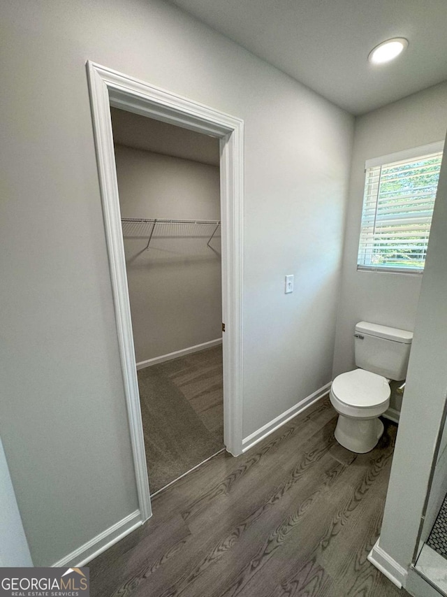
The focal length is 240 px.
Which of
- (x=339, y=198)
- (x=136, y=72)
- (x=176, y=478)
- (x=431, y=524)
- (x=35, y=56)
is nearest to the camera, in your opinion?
(x=35, y=56)

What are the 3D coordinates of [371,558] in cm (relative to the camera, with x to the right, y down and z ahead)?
(72, 126, 117)

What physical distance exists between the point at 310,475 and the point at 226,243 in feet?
5.27

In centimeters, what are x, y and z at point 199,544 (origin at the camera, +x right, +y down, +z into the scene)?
(-12, 127, 125)

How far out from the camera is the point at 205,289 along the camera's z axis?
341cm

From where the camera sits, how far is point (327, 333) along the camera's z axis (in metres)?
2.29

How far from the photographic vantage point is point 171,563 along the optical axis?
1182mm

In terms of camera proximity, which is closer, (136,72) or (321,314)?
(136,72)

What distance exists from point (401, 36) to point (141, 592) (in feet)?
9.53

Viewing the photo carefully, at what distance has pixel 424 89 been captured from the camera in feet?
5.26

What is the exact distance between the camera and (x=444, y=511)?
1.30 metres

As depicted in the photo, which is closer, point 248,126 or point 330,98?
point 248,126

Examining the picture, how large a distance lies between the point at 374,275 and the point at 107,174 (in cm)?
204

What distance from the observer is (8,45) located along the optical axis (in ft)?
2.47

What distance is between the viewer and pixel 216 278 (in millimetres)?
3502

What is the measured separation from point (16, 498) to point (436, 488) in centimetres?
182

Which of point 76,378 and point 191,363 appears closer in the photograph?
point 76,378

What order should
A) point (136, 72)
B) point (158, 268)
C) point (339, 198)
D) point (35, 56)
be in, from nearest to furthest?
1. point (35, 56)
2. point (136, 72)
3. point (339, 198)
4. point (158, 268)

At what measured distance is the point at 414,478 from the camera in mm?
1003

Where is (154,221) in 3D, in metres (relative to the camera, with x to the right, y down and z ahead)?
(-0.77, -0.86, 2.72)

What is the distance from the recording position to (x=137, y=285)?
110 inches

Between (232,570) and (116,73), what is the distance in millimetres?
2203

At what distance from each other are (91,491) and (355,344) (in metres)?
2.09
